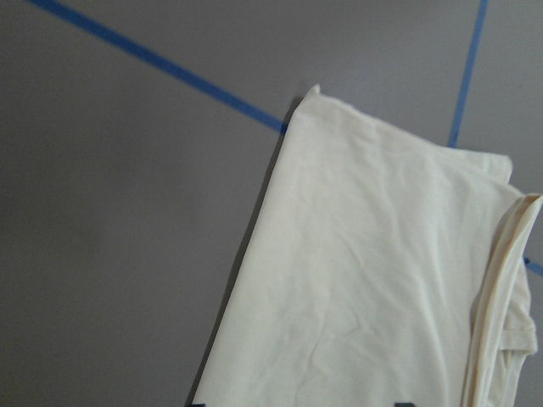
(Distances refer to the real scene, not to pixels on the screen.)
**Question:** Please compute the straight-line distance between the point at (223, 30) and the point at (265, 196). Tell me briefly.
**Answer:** Somewhere around 11 centimetres.

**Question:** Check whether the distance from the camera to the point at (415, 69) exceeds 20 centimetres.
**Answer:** yes

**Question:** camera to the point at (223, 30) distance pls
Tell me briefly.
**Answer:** Estimated at 26 centimetres.

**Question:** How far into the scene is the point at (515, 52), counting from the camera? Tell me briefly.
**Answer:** 37 centimetres, roughly.

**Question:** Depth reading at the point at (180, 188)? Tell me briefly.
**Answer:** That's 24 centimetres.

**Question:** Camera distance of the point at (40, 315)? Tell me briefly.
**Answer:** Close to 21 centimetres.

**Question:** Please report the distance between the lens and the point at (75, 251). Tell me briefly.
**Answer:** Maybe 22 centimetres.

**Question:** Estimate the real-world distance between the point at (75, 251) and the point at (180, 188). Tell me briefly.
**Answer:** Estimated: 7 centimetres.

